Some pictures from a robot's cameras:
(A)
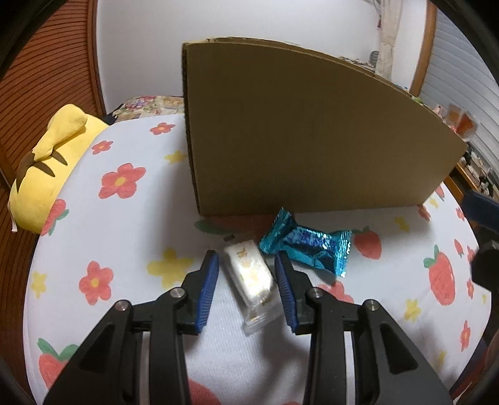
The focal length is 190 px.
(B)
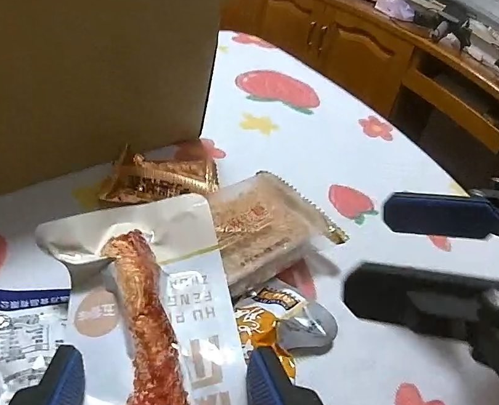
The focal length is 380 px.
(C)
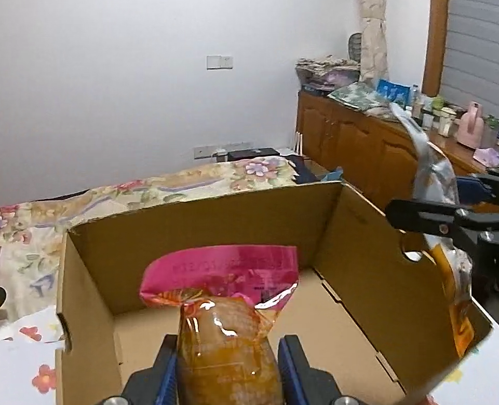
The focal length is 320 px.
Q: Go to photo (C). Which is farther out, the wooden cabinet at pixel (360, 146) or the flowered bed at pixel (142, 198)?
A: The wooden cabinet.
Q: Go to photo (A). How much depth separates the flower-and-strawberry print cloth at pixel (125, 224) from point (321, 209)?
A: 26 mm.
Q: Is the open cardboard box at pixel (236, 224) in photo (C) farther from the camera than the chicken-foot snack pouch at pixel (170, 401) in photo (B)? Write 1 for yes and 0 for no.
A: 1
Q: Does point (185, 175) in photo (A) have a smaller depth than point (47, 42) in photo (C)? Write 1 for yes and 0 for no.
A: 1
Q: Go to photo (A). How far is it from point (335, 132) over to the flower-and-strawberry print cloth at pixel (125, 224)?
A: 167 mm.
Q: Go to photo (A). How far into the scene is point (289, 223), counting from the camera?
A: 137 mm.
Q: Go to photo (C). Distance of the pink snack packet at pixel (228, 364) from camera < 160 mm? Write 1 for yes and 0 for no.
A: 1
